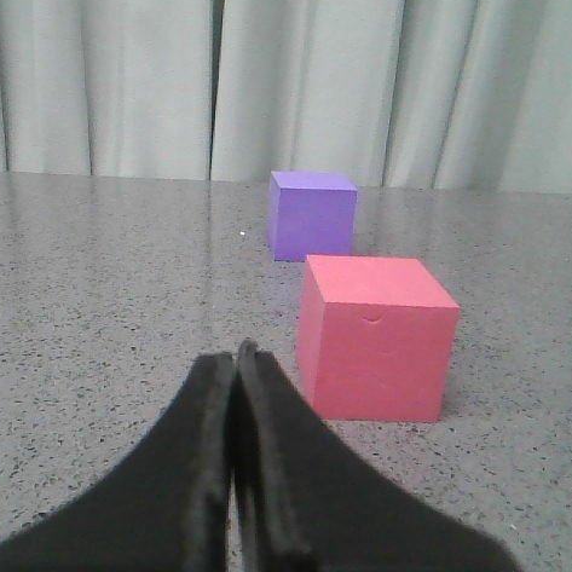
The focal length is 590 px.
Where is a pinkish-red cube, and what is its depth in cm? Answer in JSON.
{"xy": [379, 321], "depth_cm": 26.0}
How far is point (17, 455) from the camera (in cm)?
24.5
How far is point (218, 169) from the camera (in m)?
0.713
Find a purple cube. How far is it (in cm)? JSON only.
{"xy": [311, 203], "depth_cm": 45.6}
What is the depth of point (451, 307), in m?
0.258
